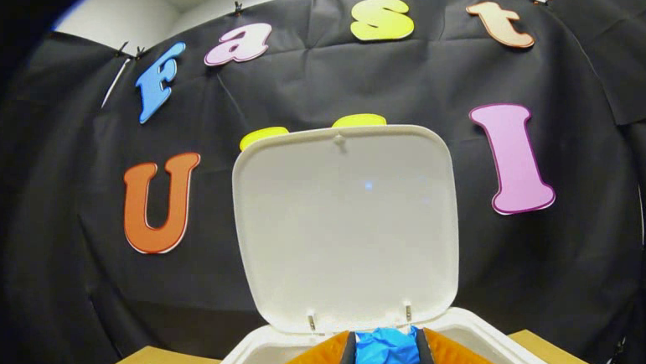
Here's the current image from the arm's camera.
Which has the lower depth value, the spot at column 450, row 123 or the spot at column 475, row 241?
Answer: The spot at column 475, row 241 is closest.
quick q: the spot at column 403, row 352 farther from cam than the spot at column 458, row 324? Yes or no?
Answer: no
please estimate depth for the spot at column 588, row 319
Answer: That's 0.288 m.
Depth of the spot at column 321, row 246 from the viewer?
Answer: Depth: 0.210 m.
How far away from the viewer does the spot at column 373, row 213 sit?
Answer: It's roughly 0.206 m from the lens.
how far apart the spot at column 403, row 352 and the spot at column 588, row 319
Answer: It comes to 0.616 m.
